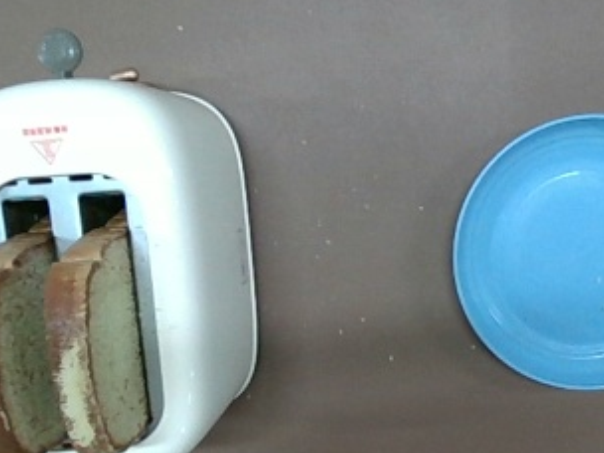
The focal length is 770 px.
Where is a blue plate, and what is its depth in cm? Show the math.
Location: (595, 225)
Edges: (591, 116), (591, 388)
Span in pixels = 388 − 116 = 272 px
Physical span ≈ 19.7 cm
Depth = focal length × physical span ÷ span in pixels = 770 × 19.7 ÷ 272 = 55.8 cm
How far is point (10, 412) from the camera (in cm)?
35.7
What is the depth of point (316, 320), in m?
0.578
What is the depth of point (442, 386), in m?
0.585
